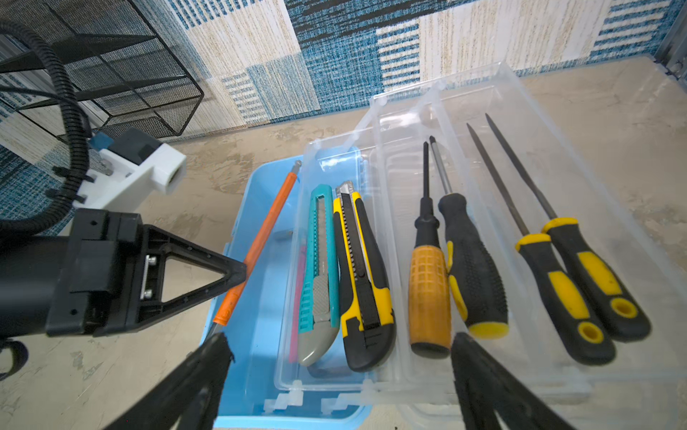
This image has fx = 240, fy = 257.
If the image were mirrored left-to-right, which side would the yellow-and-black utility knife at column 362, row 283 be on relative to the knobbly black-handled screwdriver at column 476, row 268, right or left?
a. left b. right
b. right
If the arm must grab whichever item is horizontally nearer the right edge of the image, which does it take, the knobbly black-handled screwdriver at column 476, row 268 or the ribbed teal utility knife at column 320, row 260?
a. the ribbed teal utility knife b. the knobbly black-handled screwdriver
b. the knobbly black-handled screwdriver
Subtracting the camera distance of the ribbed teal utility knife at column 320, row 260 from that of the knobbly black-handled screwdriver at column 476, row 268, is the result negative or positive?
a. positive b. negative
b. negative
